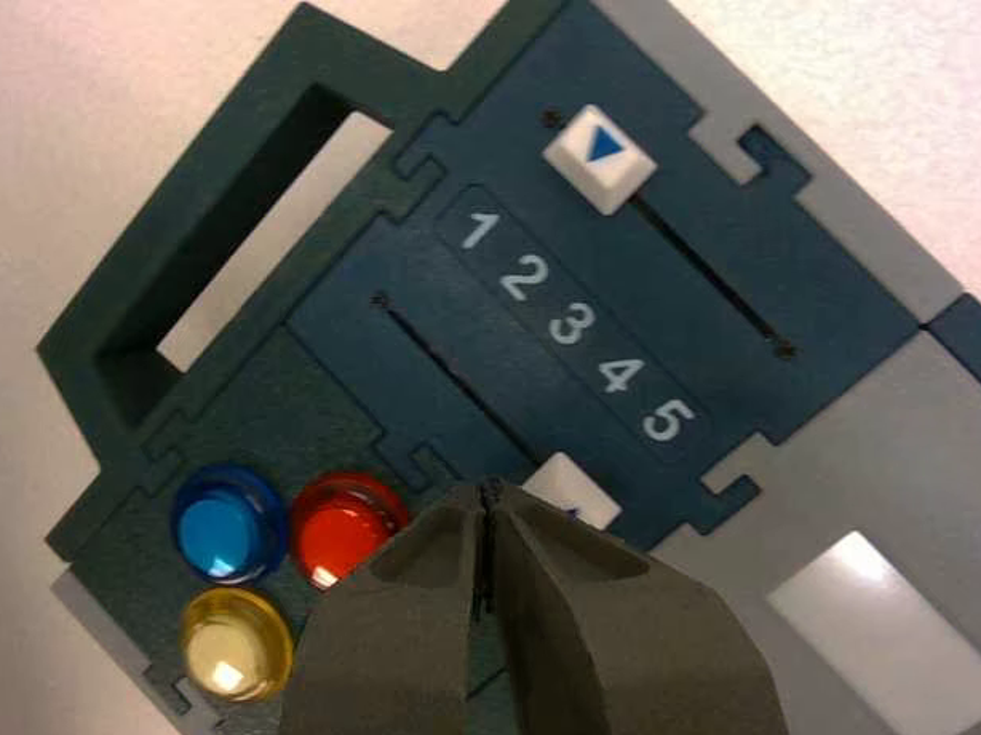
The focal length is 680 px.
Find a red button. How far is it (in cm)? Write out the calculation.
Position in the image: (344, 531)
Endpoints: (296, 558), (381, 483)
Span in the image = sqrt((381 - 296)^2 + (558 - 483)^2) = 113 px
True span: about 2.8 cm
Depth = focal length * true span / span in the image = 680 * 2.8 / 113 = 16.8 cm
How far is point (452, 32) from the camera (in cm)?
23.2
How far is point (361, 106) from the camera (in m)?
0.156
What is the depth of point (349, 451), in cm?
16.8
